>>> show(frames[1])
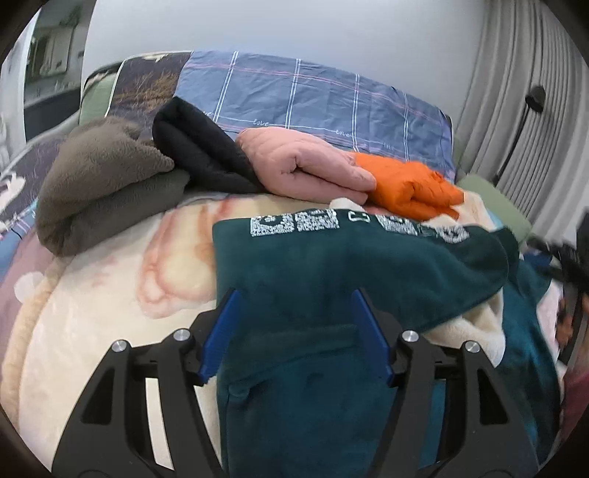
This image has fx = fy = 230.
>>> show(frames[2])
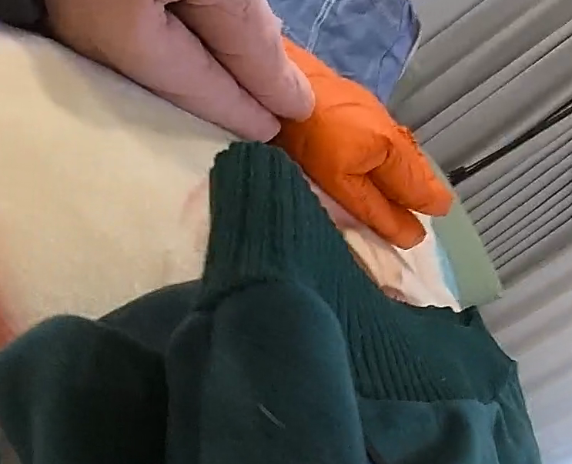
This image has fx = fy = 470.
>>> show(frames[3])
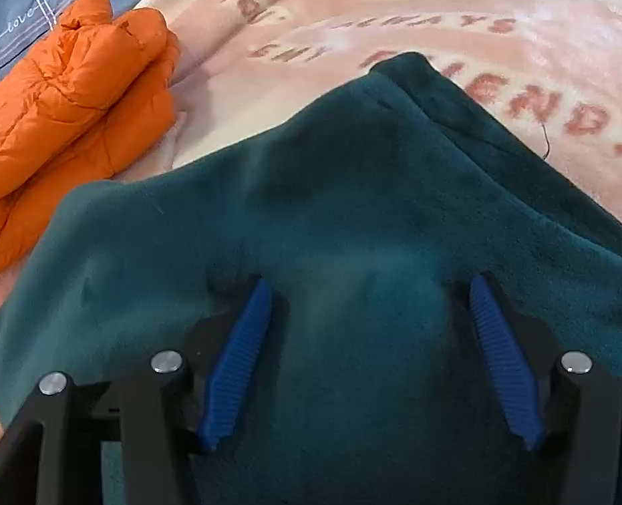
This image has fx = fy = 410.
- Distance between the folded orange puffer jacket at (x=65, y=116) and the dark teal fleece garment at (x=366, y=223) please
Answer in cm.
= 22.5
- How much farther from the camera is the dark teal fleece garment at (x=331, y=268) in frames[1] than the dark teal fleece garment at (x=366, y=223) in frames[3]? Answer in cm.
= 6.8
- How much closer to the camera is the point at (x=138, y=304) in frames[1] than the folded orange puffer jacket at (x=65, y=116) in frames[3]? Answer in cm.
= 5.6
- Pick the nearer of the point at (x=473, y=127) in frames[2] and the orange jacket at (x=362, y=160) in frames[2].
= orange jacket at (x=362, y=160) in frames[2]
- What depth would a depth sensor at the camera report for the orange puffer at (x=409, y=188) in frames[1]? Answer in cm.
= 38.6
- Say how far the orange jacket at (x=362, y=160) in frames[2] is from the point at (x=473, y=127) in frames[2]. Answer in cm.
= 133.7
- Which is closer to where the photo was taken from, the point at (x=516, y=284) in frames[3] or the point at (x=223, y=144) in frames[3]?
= point at (x=516, y=284) in frames[3]
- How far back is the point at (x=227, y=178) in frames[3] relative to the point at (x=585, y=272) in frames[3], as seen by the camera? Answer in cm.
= 4.1
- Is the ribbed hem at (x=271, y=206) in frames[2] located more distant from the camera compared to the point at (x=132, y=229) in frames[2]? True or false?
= False.
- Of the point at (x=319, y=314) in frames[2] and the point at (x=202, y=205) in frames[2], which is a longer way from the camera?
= point at (x=202, y=205) in frames[2]
